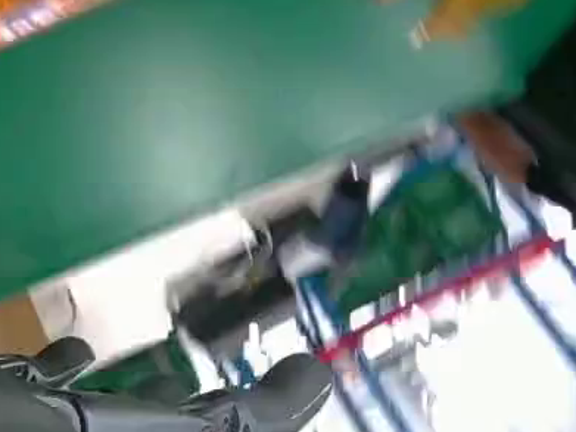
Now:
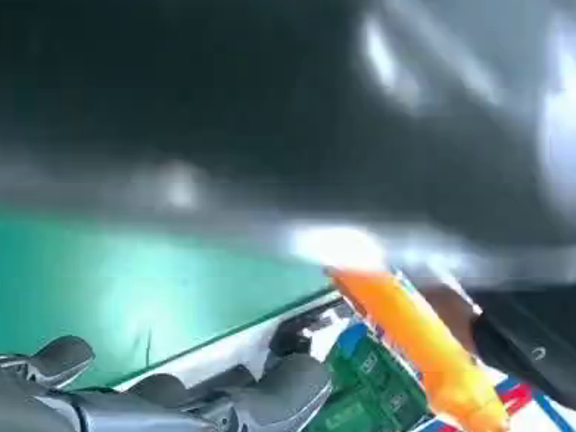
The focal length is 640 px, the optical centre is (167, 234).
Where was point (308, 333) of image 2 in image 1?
[370, 175]
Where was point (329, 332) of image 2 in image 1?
[390, 175]
